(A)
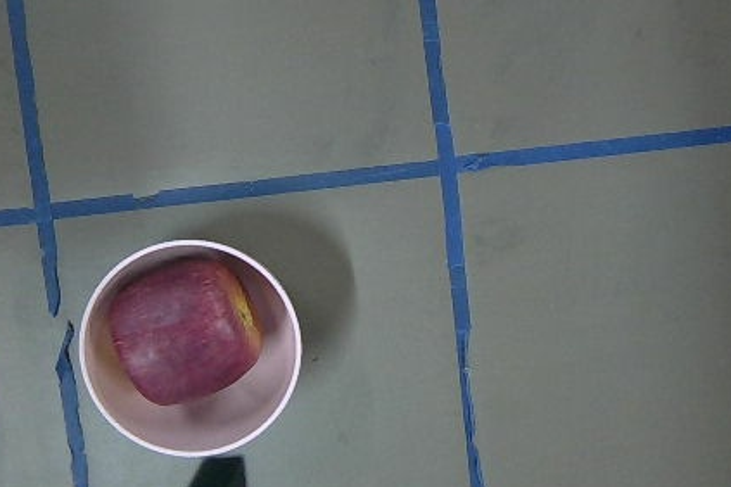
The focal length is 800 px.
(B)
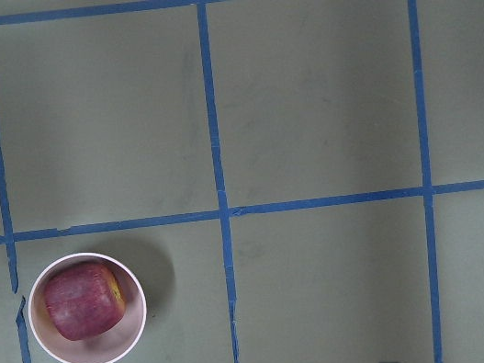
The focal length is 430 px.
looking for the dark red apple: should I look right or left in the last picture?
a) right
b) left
b) left
